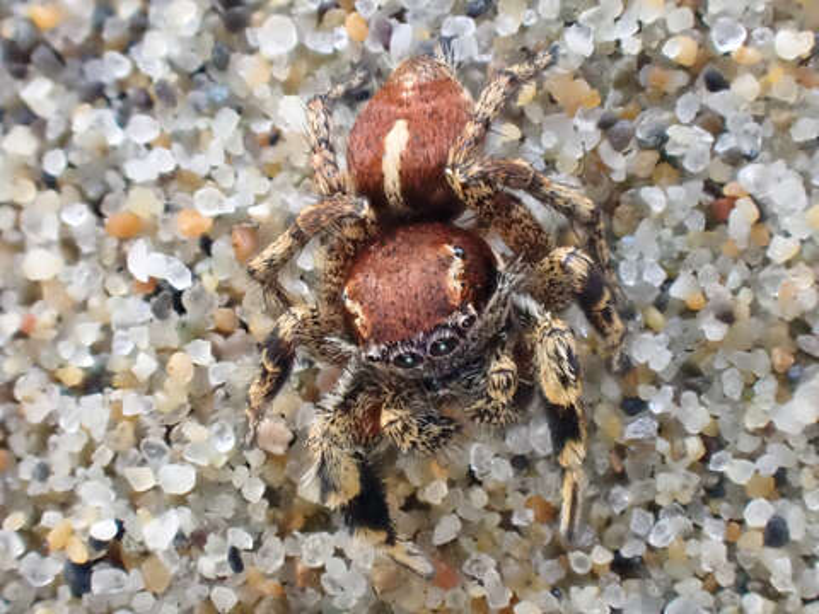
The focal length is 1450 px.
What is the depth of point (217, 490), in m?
0.033
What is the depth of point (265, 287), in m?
0.032
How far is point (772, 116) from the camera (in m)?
0.032
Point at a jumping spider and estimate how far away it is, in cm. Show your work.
Pixel: (434, 290)
Edges: (413, 567), (444, 60)
Size in the image = sqrt((444 - 413)^2 + (567 - 60)^2) = 508 px
Real size ≈ 1.1 cm
Distance = focal length * real size / size in the image = 1450 * 1.1 / 508 = 3.1 cm
